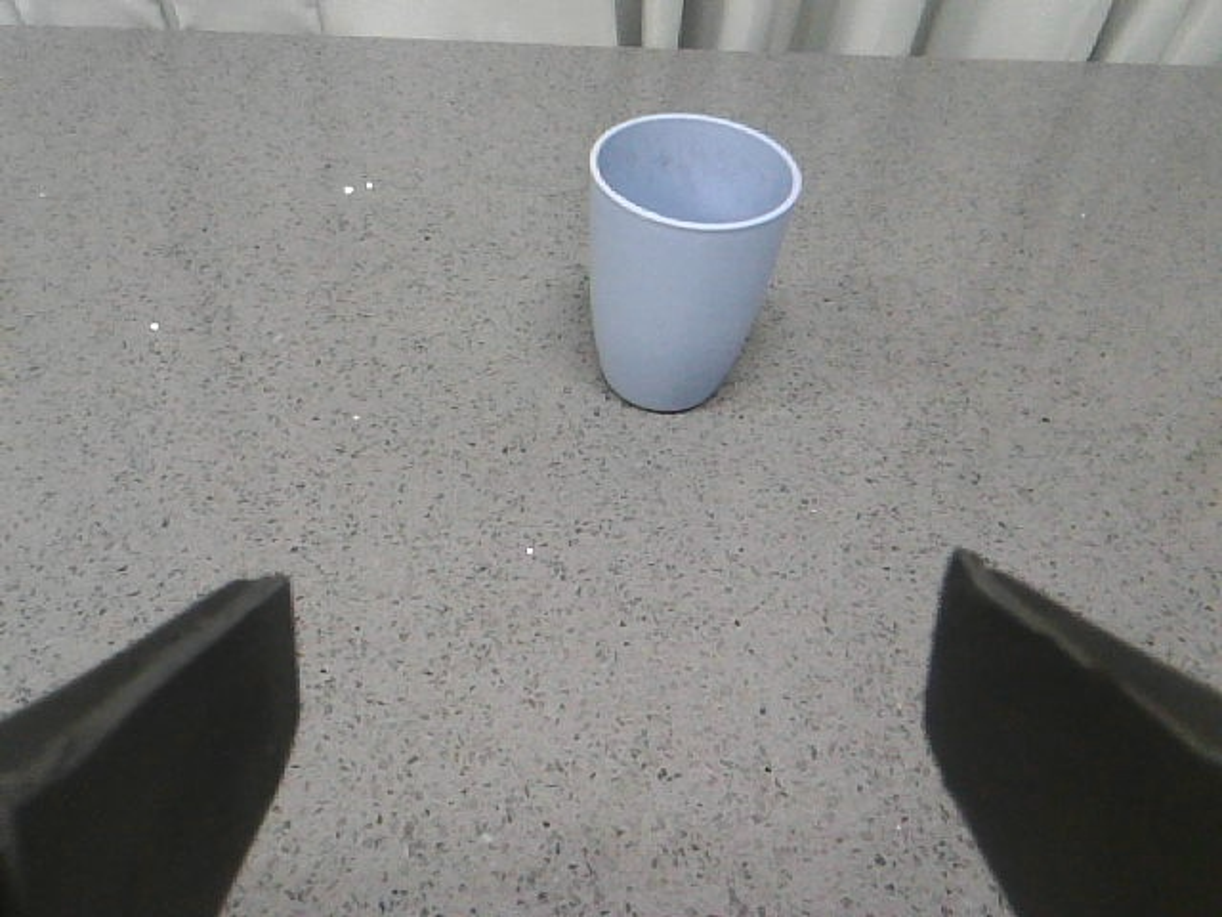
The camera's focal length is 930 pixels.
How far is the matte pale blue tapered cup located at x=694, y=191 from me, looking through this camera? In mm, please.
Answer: About 392 mm.
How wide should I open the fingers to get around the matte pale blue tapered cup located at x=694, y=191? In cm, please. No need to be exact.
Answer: About 7 cm.
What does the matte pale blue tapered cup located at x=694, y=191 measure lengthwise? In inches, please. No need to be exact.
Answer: About 5 in.
